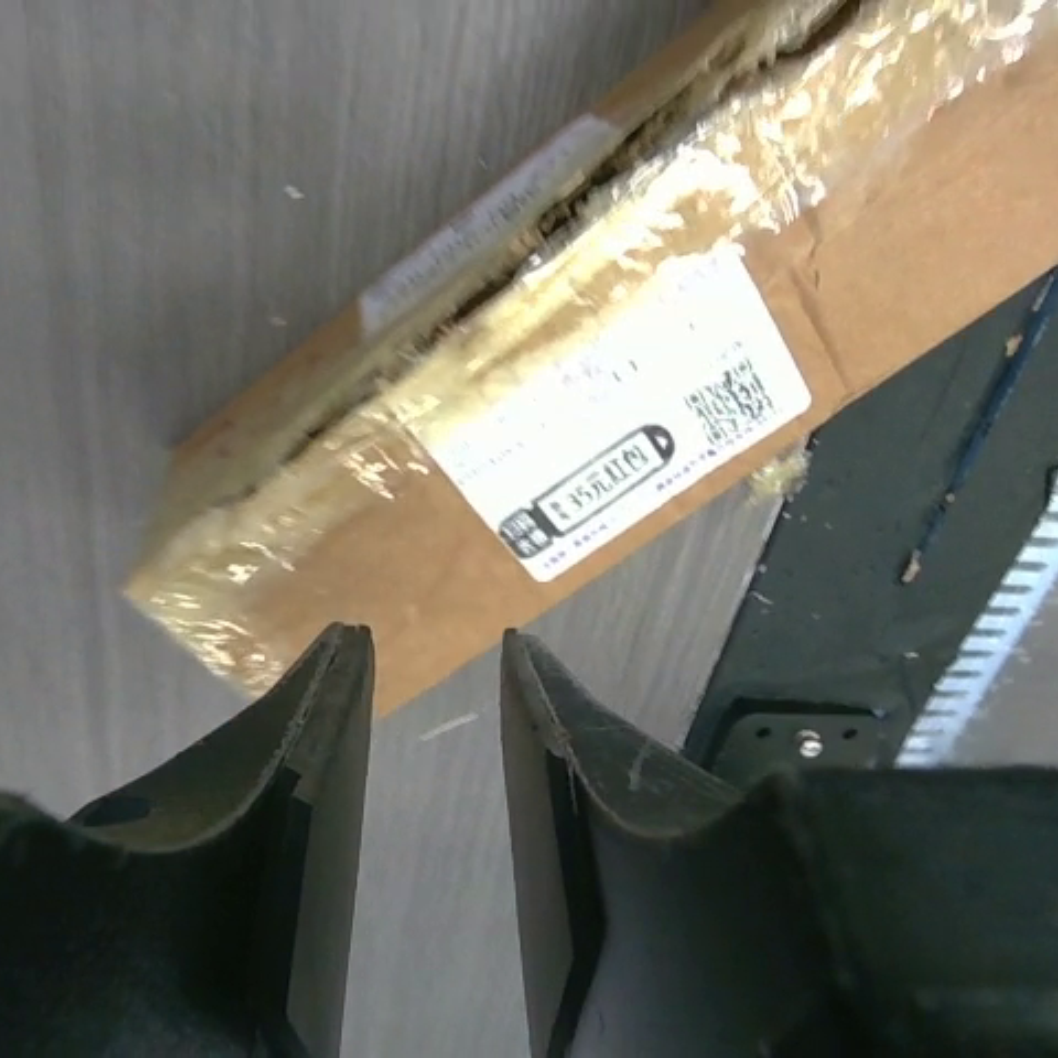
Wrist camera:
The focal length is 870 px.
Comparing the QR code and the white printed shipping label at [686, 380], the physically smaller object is the QR code.
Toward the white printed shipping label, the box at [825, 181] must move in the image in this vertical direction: down.
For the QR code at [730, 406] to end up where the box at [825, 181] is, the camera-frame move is 11 mm right, 40 mm up and 25 mm back.
